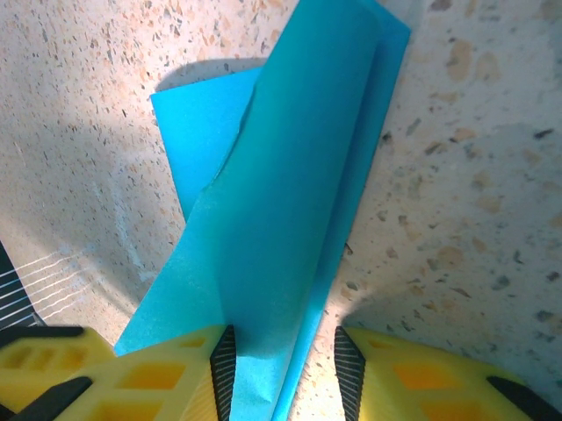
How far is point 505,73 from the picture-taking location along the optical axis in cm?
4.8

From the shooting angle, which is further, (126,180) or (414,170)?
(126,180)

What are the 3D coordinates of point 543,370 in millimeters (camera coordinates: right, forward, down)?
(47, 61, 28)

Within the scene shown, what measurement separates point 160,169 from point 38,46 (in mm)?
93

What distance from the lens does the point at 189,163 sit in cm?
10.5

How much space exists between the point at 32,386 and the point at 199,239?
0.103 meters

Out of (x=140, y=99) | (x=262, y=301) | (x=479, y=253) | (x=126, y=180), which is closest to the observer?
(x=479, y=253)

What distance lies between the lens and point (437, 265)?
6.6 cm

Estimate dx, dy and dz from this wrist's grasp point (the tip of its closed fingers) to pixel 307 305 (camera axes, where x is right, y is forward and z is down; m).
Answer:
(0.005, -0.005, -0.011)

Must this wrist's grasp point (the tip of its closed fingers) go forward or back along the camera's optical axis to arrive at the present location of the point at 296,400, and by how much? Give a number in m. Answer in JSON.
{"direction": "forward", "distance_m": 0.028}

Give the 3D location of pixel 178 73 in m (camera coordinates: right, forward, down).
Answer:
(-0.029, 0.096, -0.039)

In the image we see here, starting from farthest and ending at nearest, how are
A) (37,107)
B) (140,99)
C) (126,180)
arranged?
(37,107), (126,180), (140,99)

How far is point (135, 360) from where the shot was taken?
6.9cm

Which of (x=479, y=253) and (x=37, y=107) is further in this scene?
(x=37, y=107)

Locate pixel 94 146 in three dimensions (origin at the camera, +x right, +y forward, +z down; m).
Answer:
(-0.084, 0.153, -0.030)

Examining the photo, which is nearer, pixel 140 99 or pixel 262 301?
pixel 262 301

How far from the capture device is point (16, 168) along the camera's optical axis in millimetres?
273

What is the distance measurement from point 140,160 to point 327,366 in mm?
98

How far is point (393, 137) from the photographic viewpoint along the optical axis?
6.3 cm

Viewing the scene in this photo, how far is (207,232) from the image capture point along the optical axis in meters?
0.076

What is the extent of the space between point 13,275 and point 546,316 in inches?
29.23

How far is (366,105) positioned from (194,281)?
0.187 feet

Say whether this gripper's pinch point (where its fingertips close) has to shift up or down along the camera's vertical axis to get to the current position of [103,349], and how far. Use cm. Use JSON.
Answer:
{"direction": "down", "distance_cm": 1.9}

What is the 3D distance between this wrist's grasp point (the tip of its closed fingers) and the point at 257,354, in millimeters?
9

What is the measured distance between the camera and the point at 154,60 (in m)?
0.100

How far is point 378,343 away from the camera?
7.7cm

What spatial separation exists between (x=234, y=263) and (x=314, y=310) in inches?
1.07
